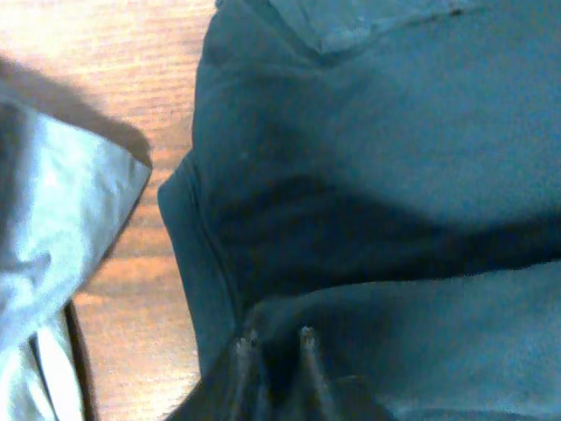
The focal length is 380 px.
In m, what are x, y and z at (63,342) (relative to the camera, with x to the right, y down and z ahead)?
(-0.101, 0.061, 0.176)

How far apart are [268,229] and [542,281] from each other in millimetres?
140

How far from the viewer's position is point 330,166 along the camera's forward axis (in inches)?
8.24

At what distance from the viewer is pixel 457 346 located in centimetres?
17.8

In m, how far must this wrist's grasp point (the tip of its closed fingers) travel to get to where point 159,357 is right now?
0.114

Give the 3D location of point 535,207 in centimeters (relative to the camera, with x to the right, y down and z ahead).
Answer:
(13.7, -0.2, 20.2)

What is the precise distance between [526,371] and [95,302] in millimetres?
212

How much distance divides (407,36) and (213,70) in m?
0.117

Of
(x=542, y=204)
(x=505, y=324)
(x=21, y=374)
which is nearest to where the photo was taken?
(x=21, y=374)

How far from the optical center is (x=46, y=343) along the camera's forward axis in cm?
17.1

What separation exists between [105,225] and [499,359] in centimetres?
19.5

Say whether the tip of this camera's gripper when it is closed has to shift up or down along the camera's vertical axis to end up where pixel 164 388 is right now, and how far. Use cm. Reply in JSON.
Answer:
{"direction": "down", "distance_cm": 5.2}

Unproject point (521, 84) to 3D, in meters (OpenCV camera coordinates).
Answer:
(0.142, -0.074, 0.222)

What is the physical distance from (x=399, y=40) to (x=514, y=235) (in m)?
0.129

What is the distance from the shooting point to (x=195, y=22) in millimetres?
238

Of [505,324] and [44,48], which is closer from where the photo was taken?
[505,324]

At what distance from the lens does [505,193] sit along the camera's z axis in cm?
20.4

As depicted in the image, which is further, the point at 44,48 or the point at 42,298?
the point at 44,48

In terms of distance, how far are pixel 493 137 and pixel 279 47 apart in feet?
0.431

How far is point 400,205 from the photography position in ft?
0.669

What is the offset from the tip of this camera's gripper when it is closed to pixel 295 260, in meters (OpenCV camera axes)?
(0.008, -0.008, 0.100)

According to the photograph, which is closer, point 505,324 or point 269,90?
point 505,324

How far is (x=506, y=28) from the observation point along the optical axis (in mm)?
231

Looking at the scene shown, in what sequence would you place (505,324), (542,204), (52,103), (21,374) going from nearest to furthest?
(21,374)
(505,324)
(542,204)
(52,103)

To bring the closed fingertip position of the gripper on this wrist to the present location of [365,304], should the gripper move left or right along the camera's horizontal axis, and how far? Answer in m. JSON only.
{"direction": "right", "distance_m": 0.042}

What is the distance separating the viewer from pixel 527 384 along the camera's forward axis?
0.175 metres

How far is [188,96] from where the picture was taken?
224 mm
